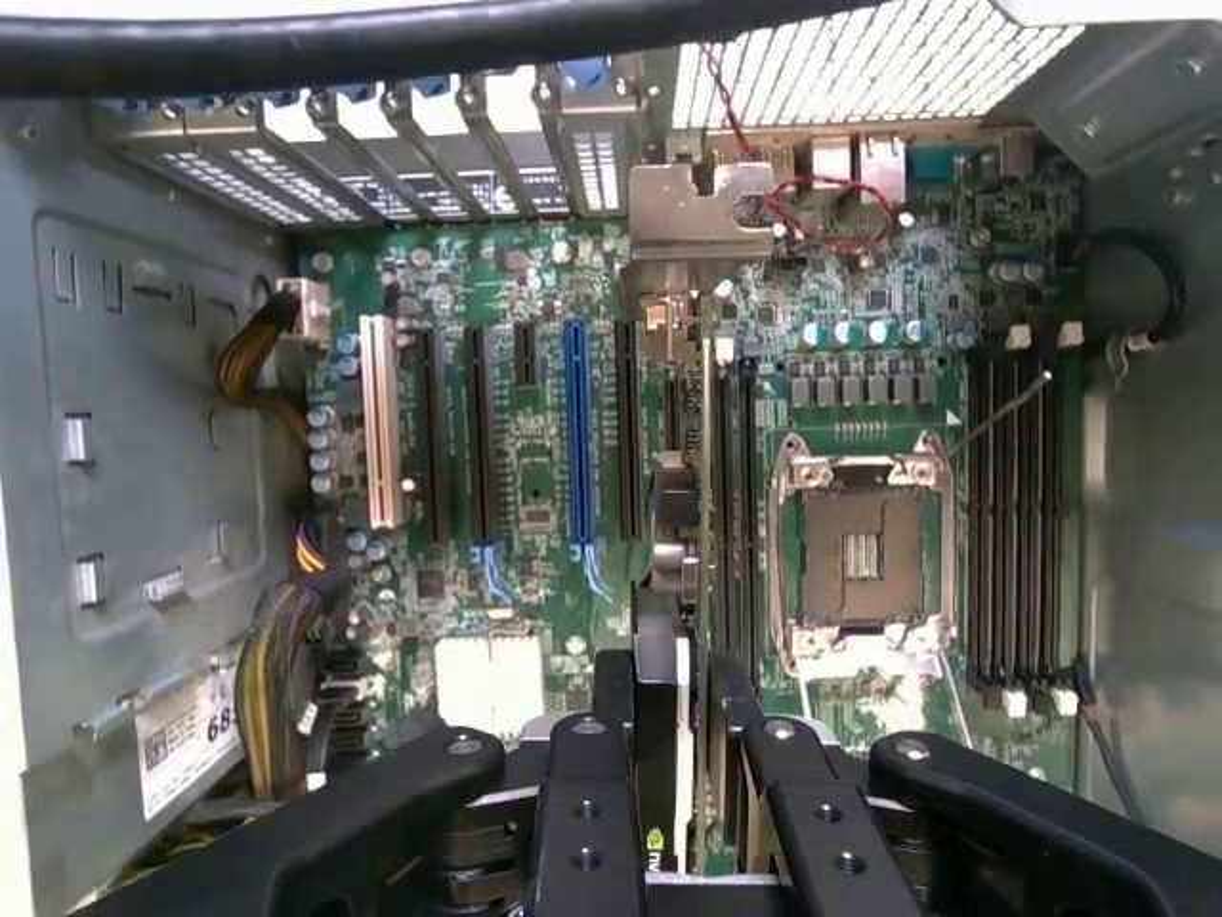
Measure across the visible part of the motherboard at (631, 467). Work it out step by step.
Physical size ~ 31.6 cm
Edges: (312, 467), (1075, 467)
Apparent size = 1075 - 312 = 763 px
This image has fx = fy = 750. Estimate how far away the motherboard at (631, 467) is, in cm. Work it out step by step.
Distance from the camera = focal length * physical size / apparent size = 750 * 31.6 / 763 = 31.1 cm
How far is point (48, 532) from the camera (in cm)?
18.7
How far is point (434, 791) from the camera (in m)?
0.092
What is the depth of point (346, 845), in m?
0.082
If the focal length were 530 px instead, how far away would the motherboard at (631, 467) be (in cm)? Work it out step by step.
Distance from the camera = focal length * physical size / apparent size = 530 * 31.6 / 763 = 22.0 cm
